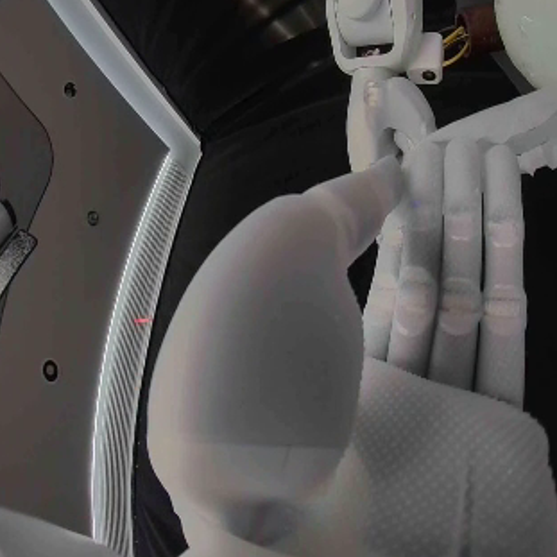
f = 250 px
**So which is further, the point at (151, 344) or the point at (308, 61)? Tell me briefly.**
The point at (151, 344) is deeper.

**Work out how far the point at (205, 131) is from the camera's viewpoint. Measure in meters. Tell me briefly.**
I'd say 1.557 m.

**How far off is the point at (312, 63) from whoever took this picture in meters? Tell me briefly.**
Roughly 1.064 m.

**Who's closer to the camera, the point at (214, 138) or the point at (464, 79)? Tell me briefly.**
Pretty sure it's the point at (464, 79).

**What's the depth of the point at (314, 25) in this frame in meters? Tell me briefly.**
Somewhere near 0.917 m.

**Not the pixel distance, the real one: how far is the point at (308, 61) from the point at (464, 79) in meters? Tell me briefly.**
My estimate is 0.780 m.

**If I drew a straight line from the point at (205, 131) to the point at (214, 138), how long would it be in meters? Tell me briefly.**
That's roughly 0.080 m.

